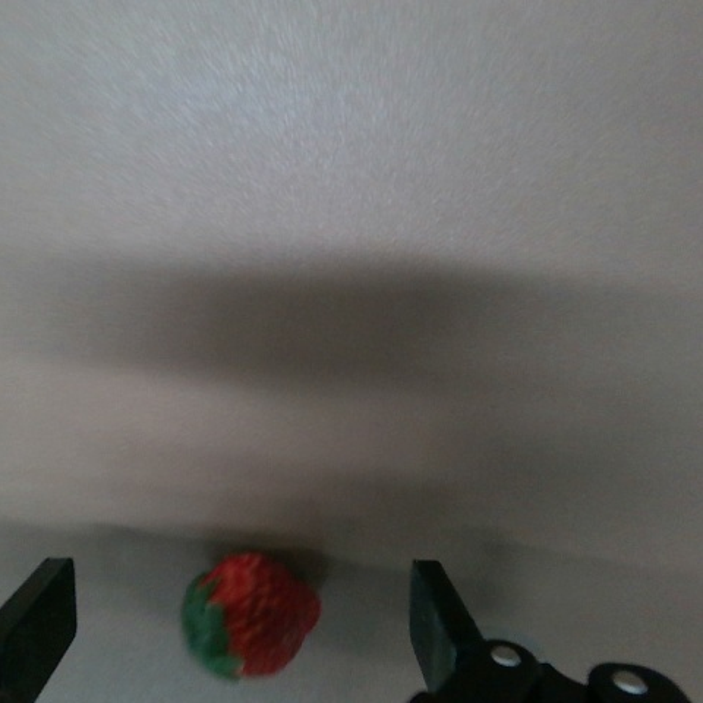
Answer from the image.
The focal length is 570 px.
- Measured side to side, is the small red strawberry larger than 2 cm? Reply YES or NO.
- YES
